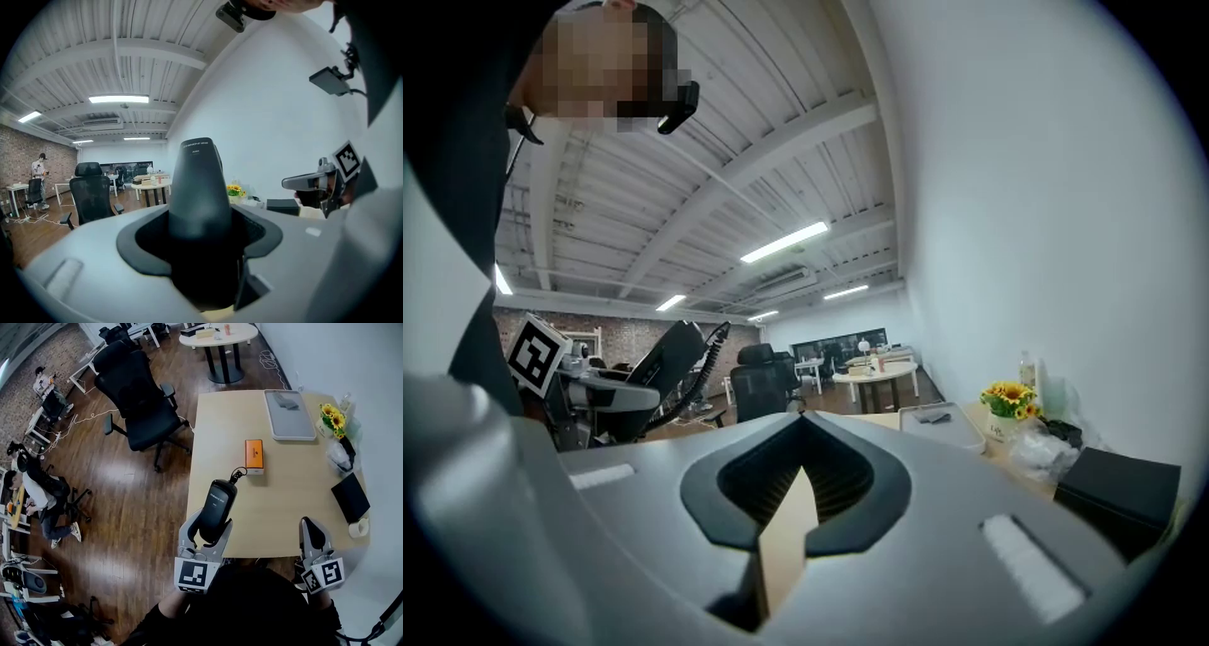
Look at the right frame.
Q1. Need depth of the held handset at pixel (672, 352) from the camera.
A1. The camera depth at the held handset at pixel (672, 352) is 0.21 meters.

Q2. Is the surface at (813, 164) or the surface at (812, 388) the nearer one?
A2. Of the two, the surface at (813, 164) and the surface at (812, 388), the one nearest the camera is the surface at (813, 164).

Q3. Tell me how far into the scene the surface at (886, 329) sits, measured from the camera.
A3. From where the picture was taken, the surface at (886, 329) is about 4.55 meters away.

